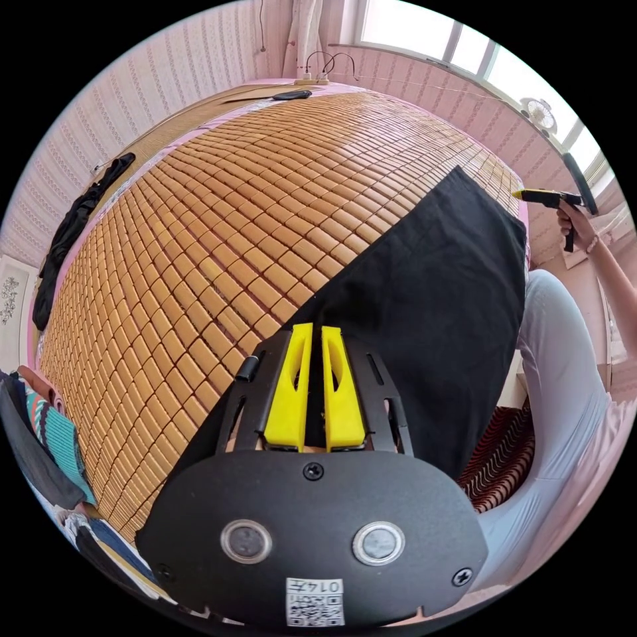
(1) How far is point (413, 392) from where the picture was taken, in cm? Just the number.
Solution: 18.7
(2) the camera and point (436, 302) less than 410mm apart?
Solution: yes
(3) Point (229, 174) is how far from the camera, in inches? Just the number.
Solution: 10.3
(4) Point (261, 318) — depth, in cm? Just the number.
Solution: 20.1
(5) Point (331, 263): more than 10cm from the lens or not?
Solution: yes
